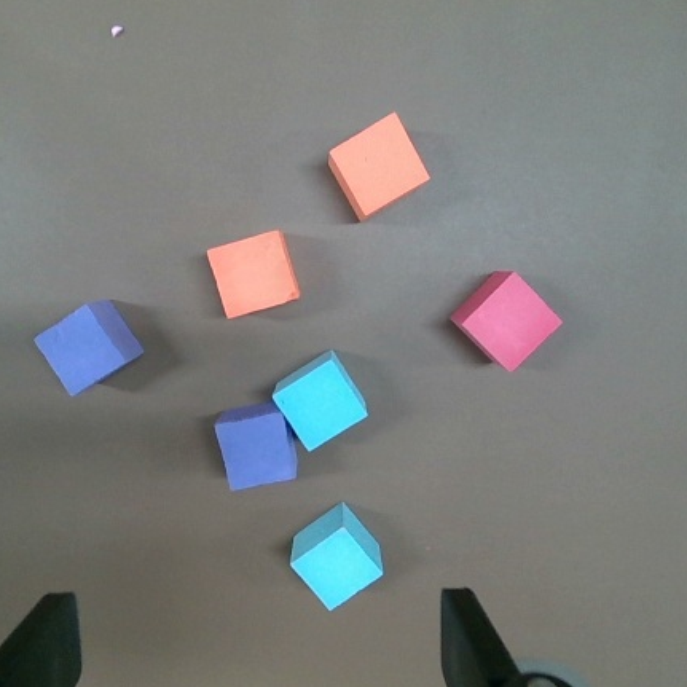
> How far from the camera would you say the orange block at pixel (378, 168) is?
485mm or so.
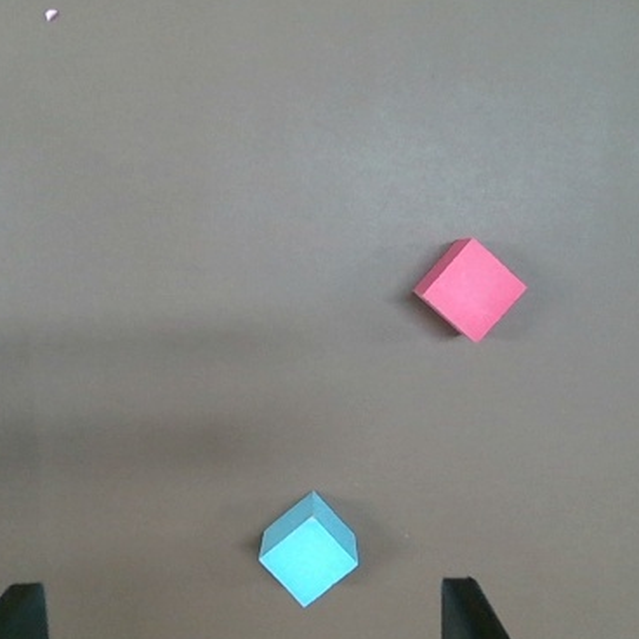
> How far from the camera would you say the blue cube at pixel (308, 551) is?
563mm or so.
